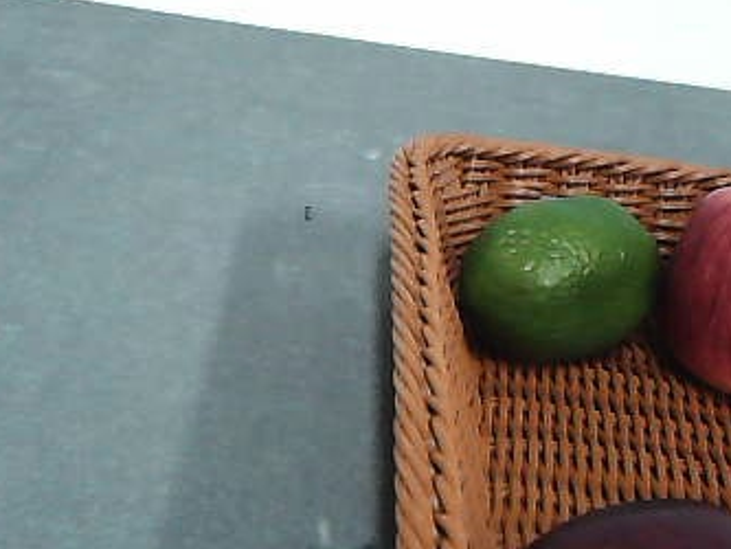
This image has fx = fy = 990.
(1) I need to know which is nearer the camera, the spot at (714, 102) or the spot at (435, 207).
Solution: spot at (435, 207)
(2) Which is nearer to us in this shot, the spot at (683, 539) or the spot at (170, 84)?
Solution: spot at (683, 539)
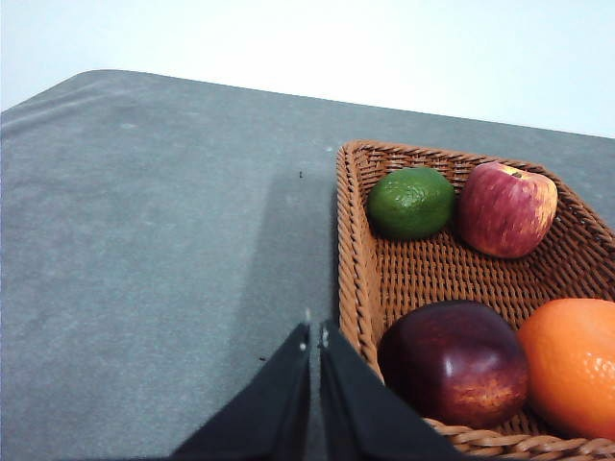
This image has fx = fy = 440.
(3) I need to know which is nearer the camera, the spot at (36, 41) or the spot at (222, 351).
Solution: spot at (222, 351)
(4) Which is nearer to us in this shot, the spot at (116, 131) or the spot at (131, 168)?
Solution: spot at (131, 168)
